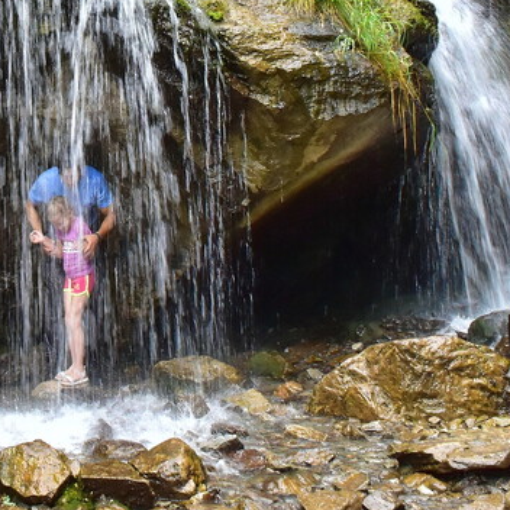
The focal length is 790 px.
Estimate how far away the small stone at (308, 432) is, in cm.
505.5
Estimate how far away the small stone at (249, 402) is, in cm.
572.5
